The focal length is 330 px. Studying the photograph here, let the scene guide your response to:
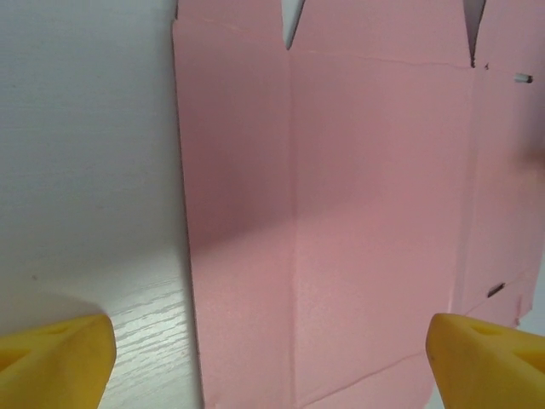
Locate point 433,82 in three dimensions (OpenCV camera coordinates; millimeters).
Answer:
(83, -62, 169)

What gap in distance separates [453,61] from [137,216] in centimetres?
17.9

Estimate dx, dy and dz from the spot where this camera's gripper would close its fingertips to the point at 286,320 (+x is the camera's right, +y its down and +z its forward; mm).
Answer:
(5, 12, 41)

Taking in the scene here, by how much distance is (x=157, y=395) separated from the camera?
106mm

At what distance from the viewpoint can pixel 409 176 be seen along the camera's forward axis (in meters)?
0.170

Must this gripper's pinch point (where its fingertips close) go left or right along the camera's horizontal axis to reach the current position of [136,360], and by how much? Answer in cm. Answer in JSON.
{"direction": "left", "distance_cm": 4.2}

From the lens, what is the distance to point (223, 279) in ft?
0.369

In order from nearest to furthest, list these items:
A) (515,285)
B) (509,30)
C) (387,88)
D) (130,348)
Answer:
(130,348) < (387,88) < (509,30) < (515,285)

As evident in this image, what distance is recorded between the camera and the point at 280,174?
120 millimetres

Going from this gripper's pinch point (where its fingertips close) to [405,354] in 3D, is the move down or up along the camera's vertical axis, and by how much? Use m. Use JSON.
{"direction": "down", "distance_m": 0.055}

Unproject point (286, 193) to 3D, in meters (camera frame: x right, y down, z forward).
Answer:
(0.006, -0.004, 0.123)

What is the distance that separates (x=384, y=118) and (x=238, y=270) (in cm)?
9.4

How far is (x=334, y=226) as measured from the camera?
0.463ft

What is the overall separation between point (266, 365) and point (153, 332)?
2.01 inches

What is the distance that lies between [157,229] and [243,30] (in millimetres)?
66

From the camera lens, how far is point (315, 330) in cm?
14.5

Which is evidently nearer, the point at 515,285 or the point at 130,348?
the point at 130,348

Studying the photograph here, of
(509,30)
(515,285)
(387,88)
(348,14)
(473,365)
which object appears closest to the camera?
(473,365)

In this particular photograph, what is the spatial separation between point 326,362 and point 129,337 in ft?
0.309

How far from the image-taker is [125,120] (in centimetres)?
8.8

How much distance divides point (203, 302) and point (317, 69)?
0.299 ft

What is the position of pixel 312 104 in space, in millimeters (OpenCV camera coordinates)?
(16, -37, 123)

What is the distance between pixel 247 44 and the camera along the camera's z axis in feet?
0.340

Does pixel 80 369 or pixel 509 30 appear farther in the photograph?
pixel 509 30

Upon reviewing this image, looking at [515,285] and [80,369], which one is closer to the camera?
[80,369]

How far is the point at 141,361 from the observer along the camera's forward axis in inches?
3.99

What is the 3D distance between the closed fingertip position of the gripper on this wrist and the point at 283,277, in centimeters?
3.7
